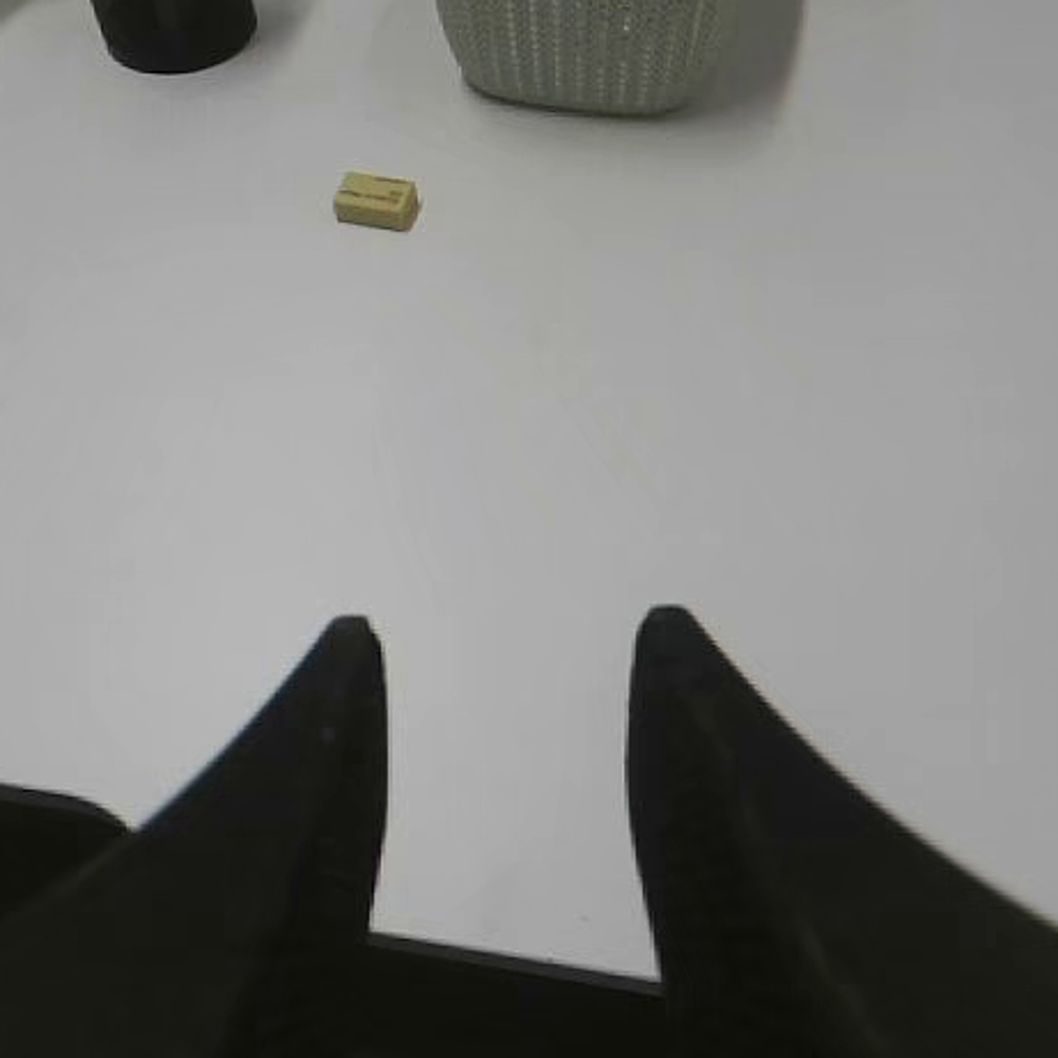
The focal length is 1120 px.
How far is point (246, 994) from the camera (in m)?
0.062
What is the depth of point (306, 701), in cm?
9.8
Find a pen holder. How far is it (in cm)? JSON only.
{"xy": [166, 10], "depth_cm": 53.8}
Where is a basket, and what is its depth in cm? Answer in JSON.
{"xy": [588, 37], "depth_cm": 49.1}
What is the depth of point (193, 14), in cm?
54.3
